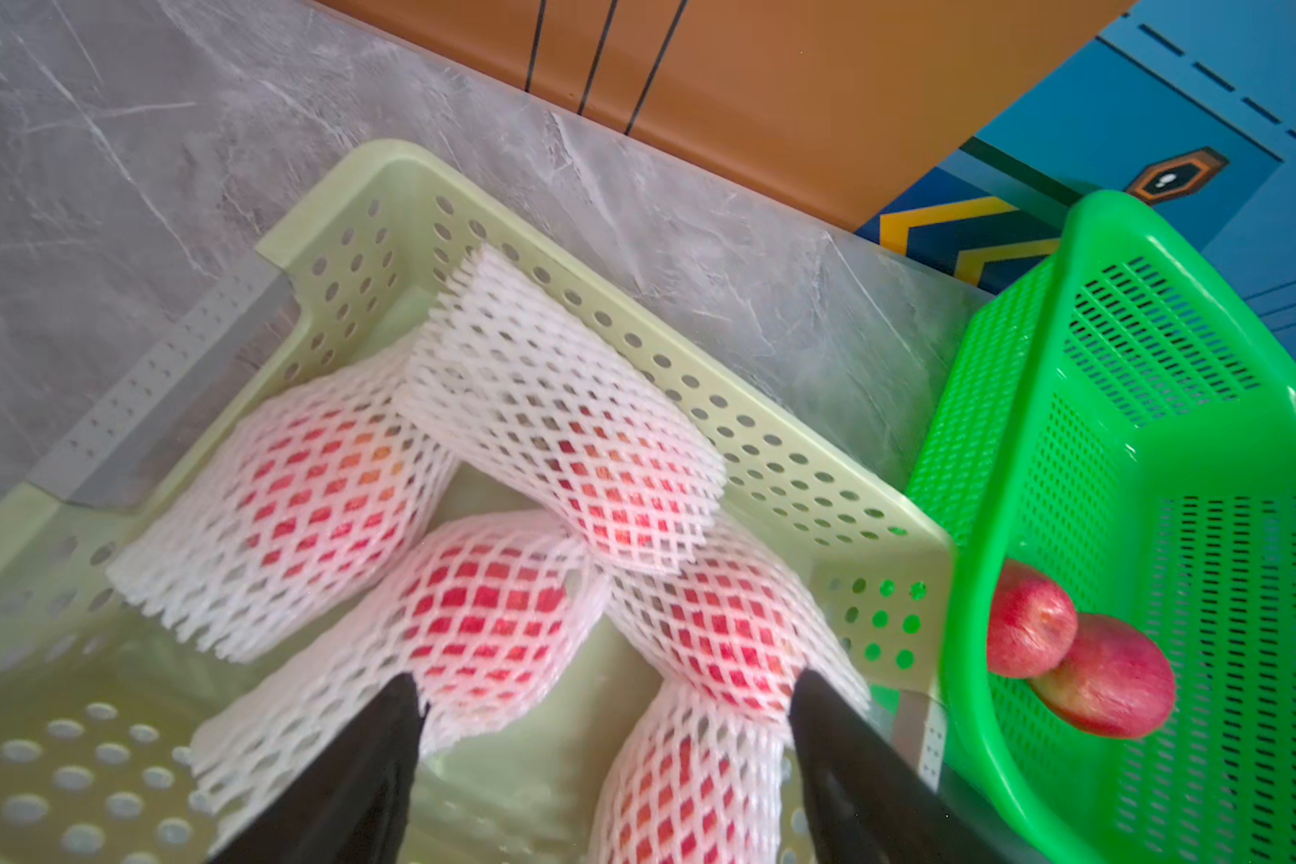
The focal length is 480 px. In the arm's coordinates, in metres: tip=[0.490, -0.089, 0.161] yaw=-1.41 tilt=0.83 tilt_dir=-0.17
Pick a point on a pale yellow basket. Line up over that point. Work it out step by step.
Pale yellow basket: at (747, 441)
Going straight down, the gripper lands at: (533, 651)
Error right in the image ≈ 0.096 m
Error up in the image ≈ 0.079 m
Image right, in the arm's axes = (cos(yaw), sin(yaw)) = (cos(-1.41), sin(-1.41)) = (0.160, -0.987)
Image up, in the arm's axes = (-sin(yaw), cos(yaw)) = (0.987, 0.160)
Move = error right × image right + error up × image up = 0.096 × (0.160, -0.987) + 0.079 × (0.987, 0.160) = (0.093, -0.082) m
Goal = tip + move = (0.490, -0.089) + (0.093, -0.082) = (0.583, -0.171) m
Length of the move = √(0.093² + (-0.082)²) = 0.124 m
Already lined up (within 0.02 m)? 0.124 ≥ 0.02, so no
